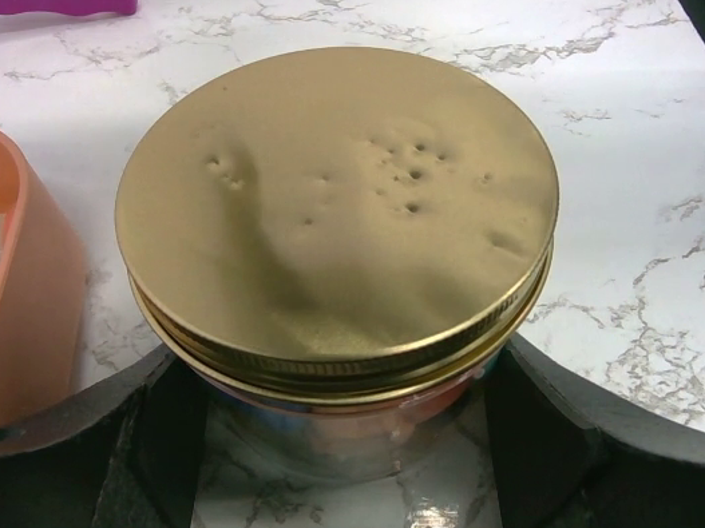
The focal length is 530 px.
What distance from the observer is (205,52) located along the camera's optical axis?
0.773ft

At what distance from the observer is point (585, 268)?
168mm

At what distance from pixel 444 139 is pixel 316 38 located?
164mm

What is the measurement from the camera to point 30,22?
0.251 m

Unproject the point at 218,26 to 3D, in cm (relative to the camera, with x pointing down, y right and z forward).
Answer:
(-11.2, -6.3, 24.7)

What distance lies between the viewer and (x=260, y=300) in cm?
8.2

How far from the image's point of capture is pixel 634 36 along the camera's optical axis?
0.787 ft

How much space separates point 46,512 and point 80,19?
0.842 ft

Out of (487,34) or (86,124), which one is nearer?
(86,124)

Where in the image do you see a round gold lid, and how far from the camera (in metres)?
[336,210], 0.092 metres

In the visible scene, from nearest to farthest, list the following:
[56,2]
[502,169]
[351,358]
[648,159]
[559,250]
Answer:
[351,358] < [502,169] < [559,250] < [648,159] < [56,2]

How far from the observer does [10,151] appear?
0.458 feet

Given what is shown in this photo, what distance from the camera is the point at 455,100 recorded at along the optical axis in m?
0.108

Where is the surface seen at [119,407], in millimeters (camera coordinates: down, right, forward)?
(24, -39, 87)

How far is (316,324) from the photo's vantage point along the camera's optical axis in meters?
0.079

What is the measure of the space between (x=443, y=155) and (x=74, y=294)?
11.5cm

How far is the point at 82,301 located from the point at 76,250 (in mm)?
15

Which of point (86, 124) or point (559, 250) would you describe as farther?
point (86, 124)

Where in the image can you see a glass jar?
(323, 417)
